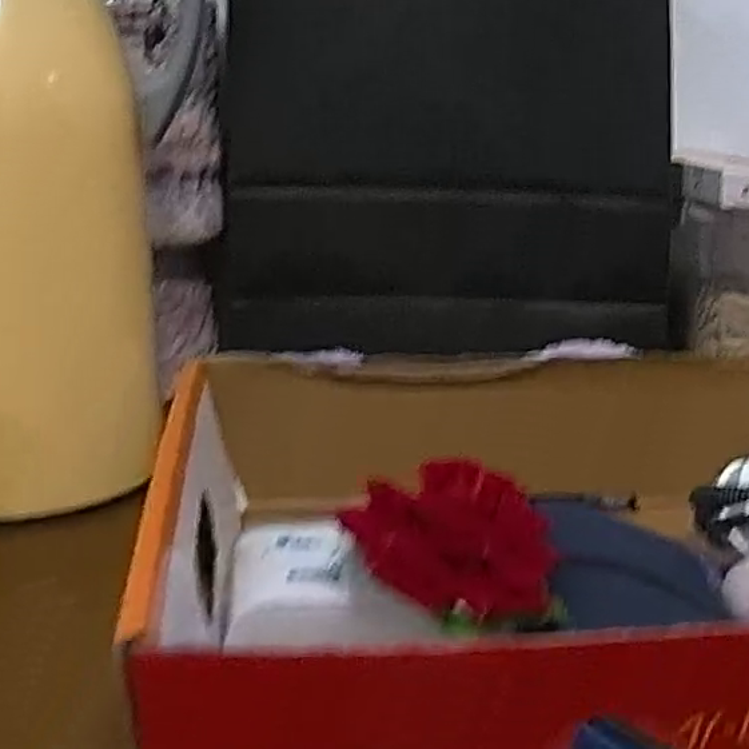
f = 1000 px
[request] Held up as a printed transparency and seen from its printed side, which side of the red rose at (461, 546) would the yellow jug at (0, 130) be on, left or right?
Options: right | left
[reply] left
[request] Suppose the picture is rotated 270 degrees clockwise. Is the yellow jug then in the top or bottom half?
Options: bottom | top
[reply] bottom
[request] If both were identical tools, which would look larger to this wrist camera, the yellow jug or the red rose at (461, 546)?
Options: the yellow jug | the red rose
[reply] the red rose
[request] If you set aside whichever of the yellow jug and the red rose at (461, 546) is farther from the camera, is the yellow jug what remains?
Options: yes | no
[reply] no
